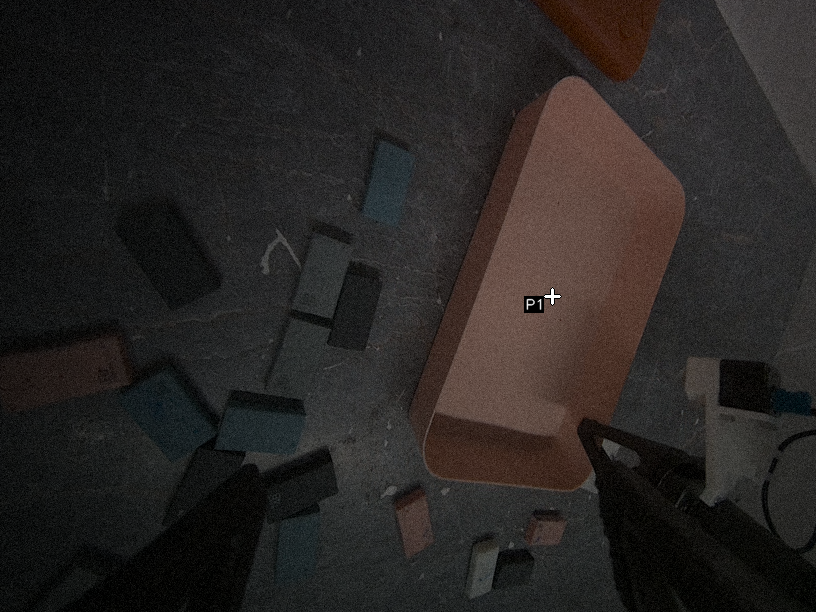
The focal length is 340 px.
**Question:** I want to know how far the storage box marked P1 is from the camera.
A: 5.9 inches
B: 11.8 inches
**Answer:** B

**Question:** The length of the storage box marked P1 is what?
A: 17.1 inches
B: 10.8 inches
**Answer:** B

